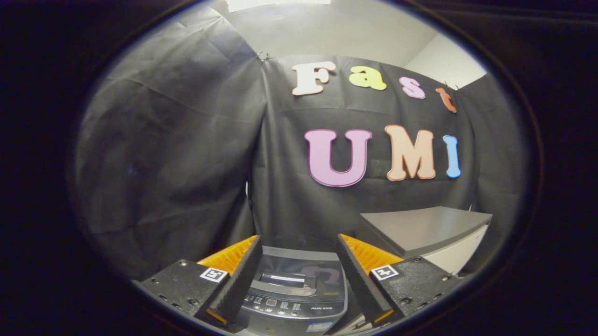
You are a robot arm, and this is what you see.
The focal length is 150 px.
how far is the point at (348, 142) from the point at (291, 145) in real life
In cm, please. 24.2
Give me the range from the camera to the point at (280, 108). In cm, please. 65.9
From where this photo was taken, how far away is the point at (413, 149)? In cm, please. 56.1
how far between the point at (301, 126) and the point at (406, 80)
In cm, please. 76.1
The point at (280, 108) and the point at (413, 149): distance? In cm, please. 66.2
